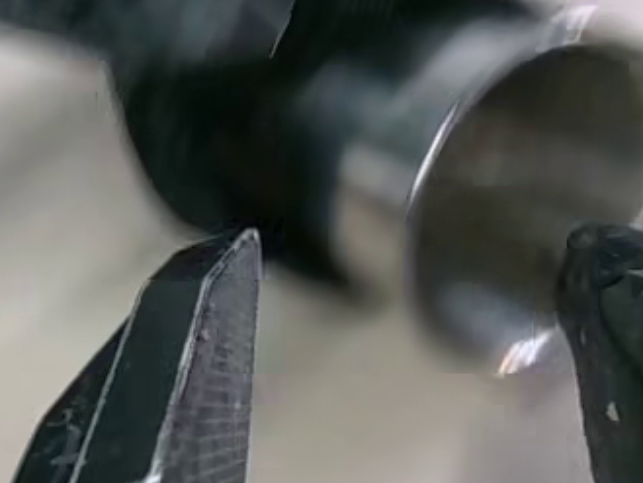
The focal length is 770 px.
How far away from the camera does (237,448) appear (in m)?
0.080

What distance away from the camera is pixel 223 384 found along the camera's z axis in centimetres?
7.7

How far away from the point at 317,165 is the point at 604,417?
2.62 inches

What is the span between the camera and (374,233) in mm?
119

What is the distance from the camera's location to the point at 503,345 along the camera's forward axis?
0.409ft

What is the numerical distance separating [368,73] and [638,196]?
0.052m

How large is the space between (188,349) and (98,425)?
1.0 centimetres

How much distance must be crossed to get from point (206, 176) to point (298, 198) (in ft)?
0.092

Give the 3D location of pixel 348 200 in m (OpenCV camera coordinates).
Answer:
(0.004, -0.007, 0.123)

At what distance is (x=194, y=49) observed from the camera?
127 millimetres

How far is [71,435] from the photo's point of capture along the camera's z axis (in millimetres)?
64

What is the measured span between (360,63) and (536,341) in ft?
0.181

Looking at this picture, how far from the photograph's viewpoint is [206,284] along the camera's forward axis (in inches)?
3.08

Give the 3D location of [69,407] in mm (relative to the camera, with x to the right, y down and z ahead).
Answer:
(-22, 14, 67)

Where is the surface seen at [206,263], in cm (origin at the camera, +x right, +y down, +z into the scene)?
(-1.2, 0.2, 8.3)

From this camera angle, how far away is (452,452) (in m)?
0.116

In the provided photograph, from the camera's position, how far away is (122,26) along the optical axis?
12.5 centimetres
